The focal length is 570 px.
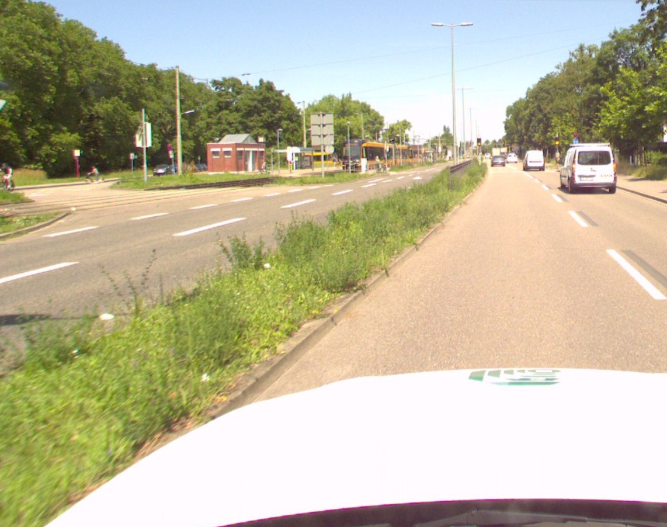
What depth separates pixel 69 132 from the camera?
86.2m

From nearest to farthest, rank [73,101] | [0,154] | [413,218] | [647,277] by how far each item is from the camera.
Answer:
[647,277]
[413,218]
[0,154]
[73,101]

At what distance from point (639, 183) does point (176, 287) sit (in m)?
20.3

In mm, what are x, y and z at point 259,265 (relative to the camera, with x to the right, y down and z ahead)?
(-810, -13, 7769)

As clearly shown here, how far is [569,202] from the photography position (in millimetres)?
16044

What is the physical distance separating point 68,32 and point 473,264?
3211 inches

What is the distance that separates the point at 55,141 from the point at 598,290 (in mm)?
77843

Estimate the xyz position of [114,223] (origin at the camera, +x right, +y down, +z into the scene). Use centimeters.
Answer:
(-538, -120, 1742)

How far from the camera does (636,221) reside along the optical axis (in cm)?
1121

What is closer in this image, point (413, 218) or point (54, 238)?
point (413, 218)

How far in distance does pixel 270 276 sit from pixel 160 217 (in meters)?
12.3

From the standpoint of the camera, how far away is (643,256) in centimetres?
751

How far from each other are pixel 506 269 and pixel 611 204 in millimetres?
10010

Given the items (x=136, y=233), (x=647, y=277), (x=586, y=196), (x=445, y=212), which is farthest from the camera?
(x=586, y=196)

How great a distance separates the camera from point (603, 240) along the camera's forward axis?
9.06 meters

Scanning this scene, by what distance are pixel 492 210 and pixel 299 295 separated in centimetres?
985

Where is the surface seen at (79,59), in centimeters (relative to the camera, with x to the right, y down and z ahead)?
(-2958, -2505, 7828)

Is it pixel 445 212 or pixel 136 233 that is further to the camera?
pixel 136 233

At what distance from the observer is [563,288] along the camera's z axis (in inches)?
244

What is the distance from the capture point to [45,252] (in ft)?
40.9

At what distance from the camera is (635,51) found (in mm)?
45050

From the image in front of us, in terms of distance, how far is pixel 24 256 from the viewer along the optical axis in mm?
12147

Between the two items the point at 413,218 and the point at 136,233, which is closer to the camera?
the point at 413,218
